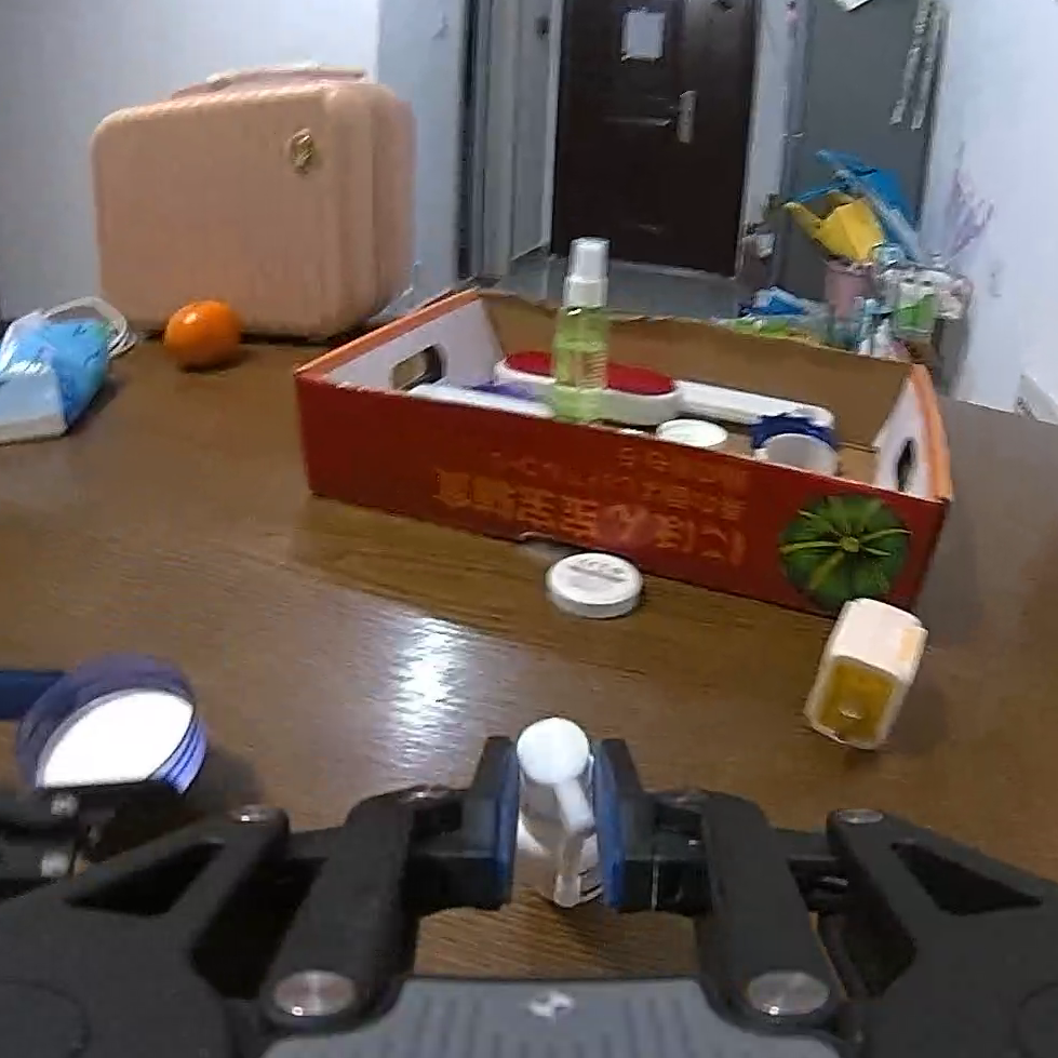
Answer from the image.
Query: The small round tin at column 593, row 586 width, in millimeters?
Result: I'd say 42 mm.
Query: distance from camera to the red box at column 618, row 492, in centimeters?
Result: Close to 35.3 cm.
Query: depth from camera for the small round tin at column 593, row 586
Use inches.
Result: 13.7 in.
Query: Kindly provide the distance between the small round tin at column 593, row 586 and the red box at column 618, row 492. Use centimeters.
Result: roughly 4.3 cm
